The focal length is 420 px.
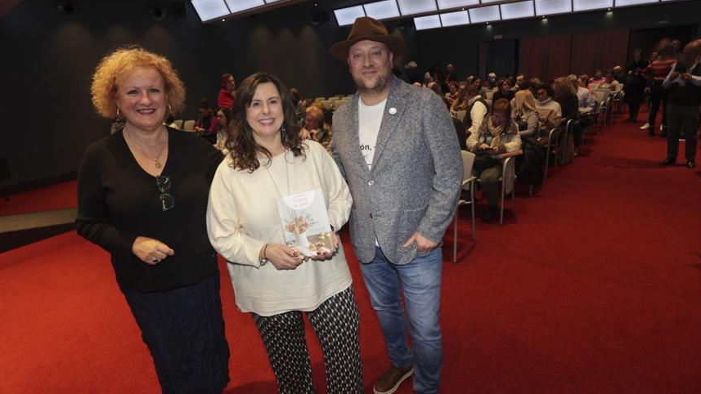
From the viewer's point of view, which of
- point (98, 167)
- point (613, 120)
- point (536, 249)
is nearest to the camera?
point (98, 167)

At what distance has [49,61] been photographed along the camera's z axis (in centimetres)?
867

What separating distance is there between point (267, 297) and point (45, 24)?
983cm

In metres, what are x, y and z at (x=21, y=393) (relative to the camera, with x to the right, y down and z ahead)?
(-2.09, 1.25, 2.68)

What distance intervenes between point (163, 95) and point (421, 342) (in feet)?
5.26

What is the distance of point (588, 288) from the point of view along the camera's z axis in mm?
3325

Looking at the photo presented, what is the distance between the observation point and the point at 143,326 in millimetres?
1761

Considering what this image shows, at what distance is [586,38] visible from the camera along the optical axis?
692 inches

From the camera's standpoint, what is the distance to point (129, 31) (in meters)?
10.3

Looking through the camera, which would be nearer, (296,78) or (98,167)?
(98,167)

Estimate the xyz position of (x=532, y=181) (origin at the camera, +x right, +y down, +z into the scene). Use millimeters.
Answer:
(2394, -209, 5505)

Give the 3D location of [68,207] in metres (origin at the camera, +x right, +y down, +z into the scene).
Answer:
(-4.69, 0.17, 7.00)

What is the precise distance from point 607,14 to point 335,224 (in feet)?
64.3

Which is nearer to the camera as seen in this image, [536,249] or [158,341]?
[158,341]

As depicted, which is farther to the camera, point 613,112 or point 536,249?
point 613,112

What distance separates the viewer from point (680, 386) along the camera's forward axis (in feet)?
7.49

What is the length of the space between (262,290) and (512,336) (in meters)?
1.90

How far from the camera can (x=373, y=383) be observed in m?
2.47

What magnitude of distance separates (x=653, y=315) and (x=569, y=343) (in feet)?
2.48

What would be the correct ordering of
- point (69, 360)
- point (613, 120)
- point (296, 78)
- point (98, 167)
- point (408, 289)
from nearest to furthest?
point (98, 167), point (408, 289), point (69, 360), point (613, 120), point (296, 78)

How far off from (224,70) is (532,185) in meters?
10.2

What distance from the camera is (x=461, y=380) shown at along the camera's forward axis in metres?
2.44

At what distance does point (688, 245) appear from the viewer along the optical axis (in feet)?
13.0
